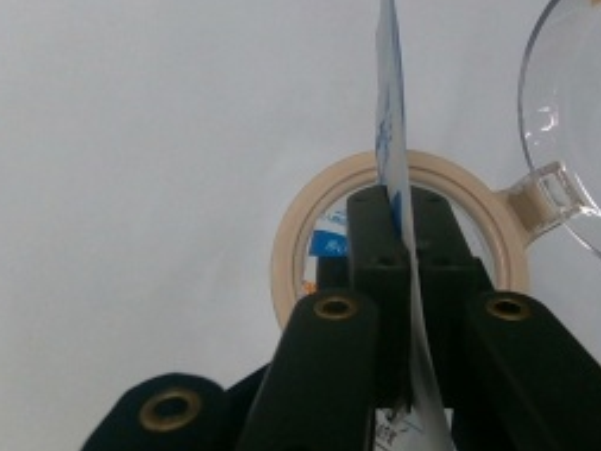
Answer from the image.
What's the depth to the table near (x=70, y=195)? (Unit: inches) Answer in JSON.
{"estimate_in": 10.1}
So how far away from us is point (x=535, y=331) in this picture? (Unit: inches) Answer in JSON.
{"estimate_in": 2.7}
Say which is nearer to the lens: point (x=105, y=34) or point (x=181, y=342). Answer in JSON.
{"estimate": "point (x=181, y=342)"}
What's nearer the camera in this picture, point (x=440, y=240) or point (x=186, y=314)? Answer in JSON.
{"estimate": "point (x=440, y=240)"}
